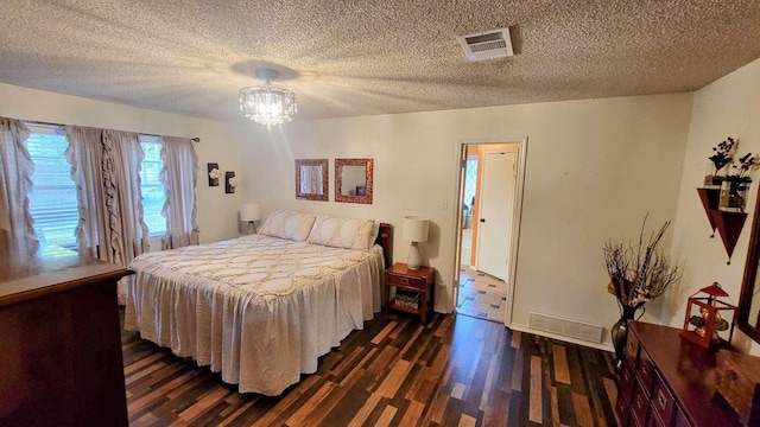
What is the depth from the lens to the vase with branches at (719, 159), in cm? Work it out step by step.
Opposite edges: (728, 136), (714, 186)
Real span across the line of sight ≈ 32.2 cm
Span in the image = √((728 − 714)² + (186 − 136)²) = 52 px
Focal length ≈ 310 px
Depth = focal length × real span ÷ span in the image = 310 × 32.2 ÷ 52 = 192.0 cm
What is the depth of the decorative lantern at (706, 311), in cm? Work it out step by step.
Opposite edges: (708, 285), (708, 348)
Real span across the line of sight ≈ 33.1 cm
Span in the image = 348 − 285 = 63 px
Depth = focal length × real span ÷ span in the image = 310 × 33.1 ÷ 63 = 162.9 cm
